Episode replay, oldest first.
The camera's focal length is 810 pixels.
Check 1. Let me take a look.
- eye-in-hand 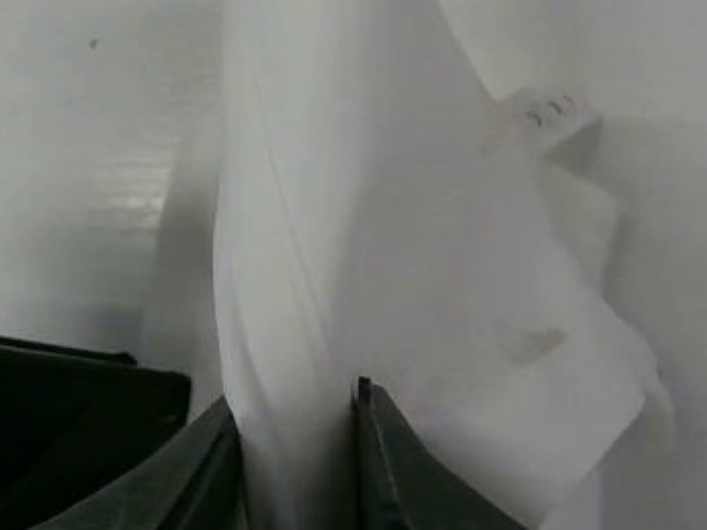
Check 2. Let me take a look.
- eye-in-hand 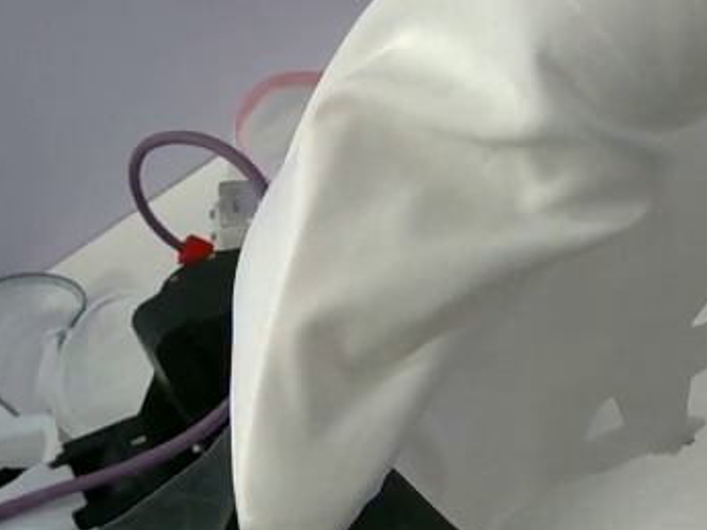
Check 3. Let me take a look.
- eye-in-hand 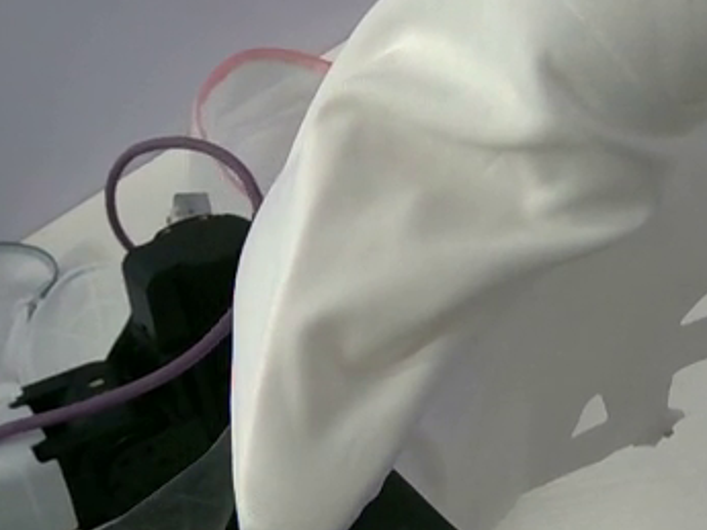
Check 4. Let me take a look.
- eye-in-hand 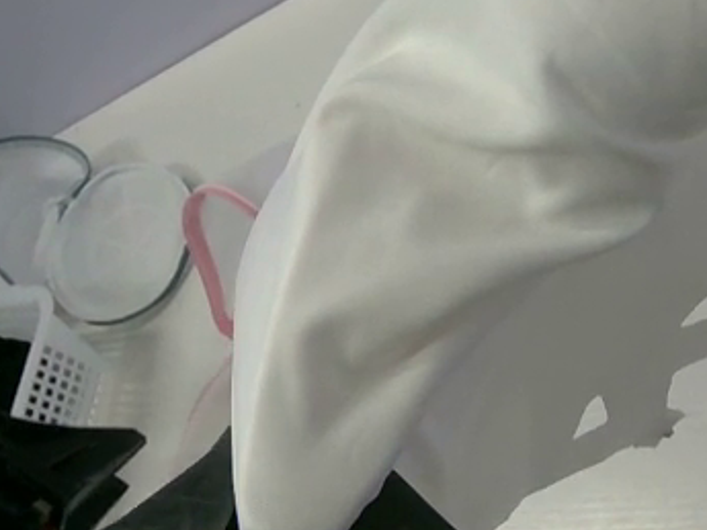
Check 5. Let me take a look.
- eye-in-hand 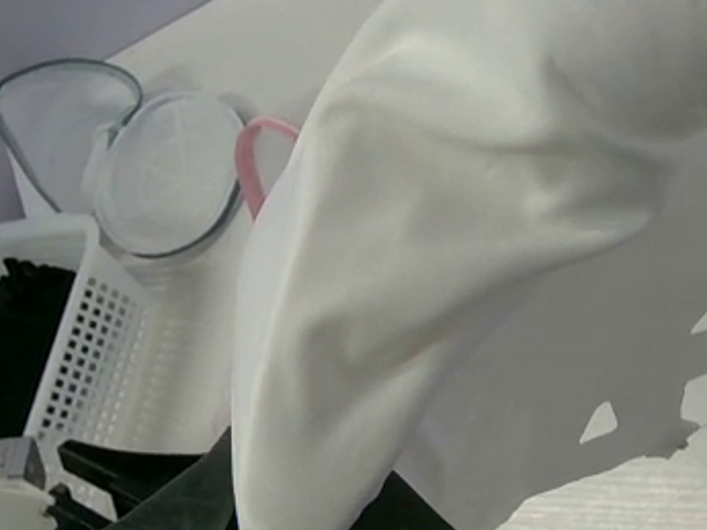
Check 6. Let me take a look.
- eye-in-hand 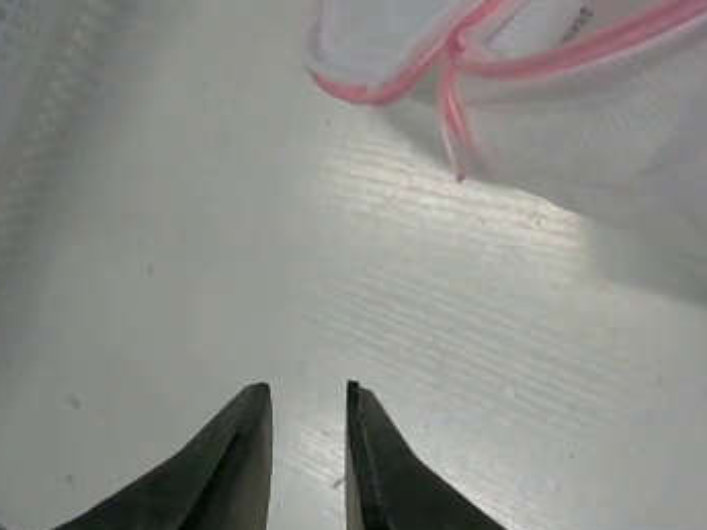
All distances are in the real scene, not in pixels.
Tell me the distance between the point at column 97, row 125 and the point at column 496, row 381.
about 10.4 inches
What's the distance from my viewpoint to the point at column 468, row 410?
about 12.5 inches
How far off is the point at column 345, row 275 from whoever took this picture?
about 14.0 inches
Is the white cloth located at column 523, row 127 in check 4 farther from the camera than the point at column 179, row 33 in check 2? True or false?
false
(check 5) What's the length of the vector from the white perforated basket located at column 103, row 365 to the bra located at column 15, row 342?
about 4.8 inches
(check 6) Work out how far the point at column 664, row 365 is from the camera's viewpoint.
about 11.3 inches
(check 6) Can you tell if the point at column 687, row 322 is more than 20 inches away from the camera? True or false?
false
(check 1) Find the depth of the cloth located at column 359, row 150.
about 5.9 inches
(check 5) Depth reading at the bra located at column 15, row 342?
about 27.9 inches
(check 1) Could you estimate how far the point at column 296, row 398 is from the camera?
about 5.2 inches
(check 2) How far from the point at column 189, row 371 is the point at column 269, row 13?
about 18.3 inches
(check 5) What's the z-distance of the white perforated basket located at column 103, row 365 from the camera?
about 25.2 inches
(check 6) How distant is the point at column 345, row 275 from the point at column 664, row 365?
about 5.4 inches
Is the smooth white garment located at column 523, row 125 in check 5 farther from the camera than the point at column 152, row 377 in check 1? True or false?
false
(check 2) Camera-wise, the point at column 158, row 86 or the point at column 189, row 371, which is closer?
the point at column 189, row 371
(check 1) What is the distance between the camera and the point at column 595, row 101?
about 9.2 inches
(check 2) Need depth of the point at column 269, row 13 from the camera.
about 29.4 inches
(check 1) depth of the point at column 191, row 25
about 10.9 inches
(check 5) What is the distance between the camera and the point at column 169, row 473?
about 18.4 inches
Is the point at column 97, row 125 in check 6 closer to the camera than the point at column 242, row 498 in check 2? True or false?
false
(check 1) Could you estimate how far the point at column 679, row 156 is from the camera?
about 8.9 inches
